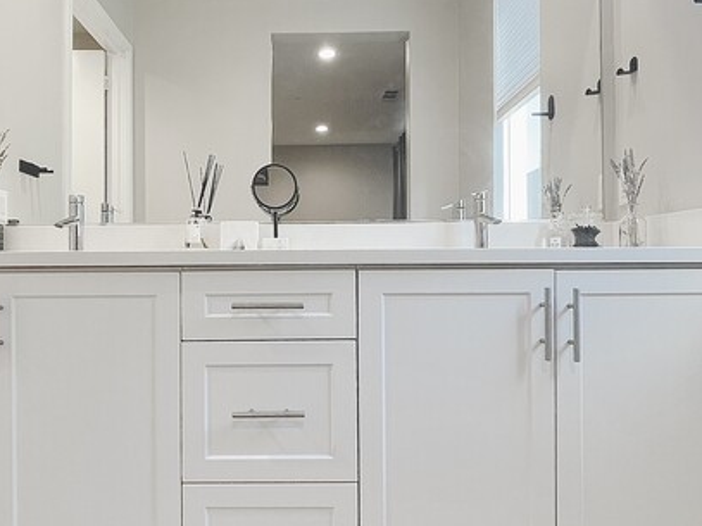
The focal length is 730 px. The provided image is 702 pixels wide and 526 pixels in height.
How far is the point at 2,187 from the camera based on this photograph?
214 cm

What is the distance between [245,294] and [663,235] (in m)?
1.17

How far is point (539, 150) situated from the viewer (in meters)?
2.25

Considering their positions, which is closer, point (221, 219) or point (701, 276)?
point (701, 276)

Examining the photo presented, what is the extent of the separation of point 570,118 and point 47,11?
163 cm

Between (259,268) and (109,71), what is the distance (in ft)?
3.39

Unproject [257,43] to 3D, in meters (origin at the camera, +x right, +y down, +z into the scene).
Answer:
(-0.29, -0.68, 2.24)

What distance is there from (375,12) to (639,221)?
994 millimetres

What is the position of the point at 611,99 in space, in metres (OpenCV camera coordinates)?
(0.78, -0.49, 2.27)

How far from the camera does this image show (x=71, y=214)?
2.06 meters

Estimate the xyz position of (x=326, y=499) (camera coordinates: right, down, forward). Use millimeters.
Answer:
(-54, 510, 1565)

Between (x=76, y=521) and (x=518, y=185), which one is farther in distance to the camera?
(x=518, y=185)

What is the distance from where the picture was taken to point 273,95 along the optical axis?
7.26 ft

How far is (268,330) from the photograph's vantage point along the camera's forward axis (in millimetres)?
1581

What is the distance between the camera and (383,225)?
2215 mm

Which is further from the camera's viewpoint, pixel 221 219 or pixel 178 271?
pixel 221 219

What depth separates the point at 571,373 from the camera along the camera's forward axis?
1598mm

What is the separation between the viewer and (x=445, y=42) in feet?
7.43

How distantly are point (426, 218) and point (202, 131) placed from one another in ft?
2.40

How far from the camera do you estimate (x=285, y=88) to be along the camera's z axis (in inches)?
87.4

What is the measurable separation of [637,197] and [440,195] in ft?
1.78
